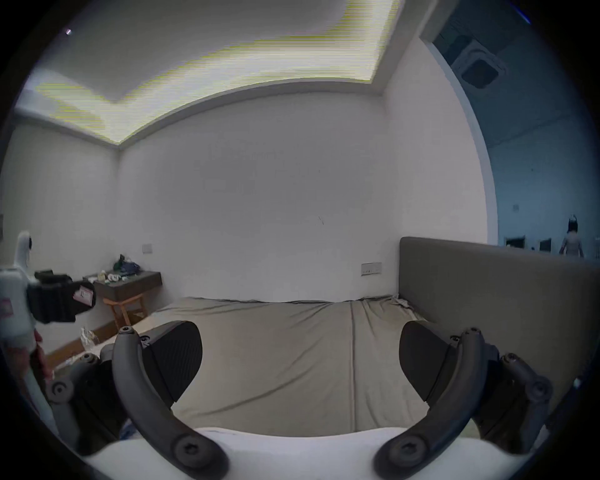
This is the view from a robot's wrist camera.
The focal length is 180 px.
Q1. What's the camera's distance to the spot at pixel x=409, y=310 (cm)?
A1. ~103.9 cm

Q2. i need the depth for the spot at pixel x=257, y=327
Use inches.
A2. ~39.6 in

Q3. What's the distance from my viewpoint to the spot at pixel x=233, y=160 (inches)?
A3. ~52.4 in

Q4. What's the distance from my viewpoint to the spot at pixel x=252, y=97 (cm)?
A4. ~124.0 cm

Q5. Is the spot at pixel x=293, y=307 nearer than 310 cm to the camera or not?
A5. yes

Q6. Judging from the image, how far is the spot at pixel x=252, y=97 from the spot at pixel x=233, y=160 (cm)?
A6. ~65.9 cm

